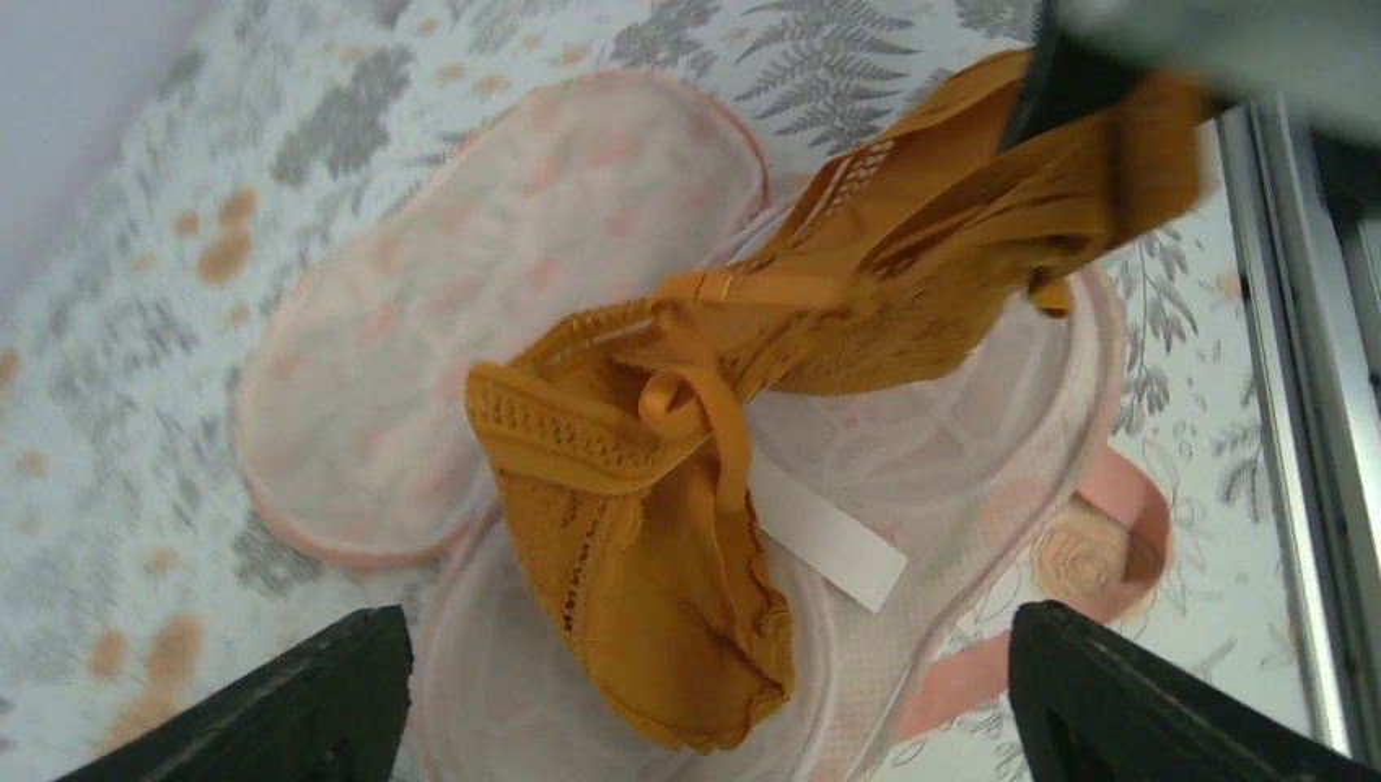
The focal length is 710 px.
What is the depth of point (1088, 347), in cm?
25.6
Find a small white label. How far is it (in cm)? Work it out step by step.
Pixel: (860, 562)
Opposite edges: (798, 557), (835, 505)
Size in the image = sqrt((835 - 798)^2 + (557 - 505)^2) = 64 px
Real size: about 2.3 cm
Depth = focal length * real size / size in the image = 710 * 2.3 / 64 = 25.5 cm
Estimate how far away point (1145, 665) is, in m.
0.070
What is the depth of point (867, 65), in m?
0.381
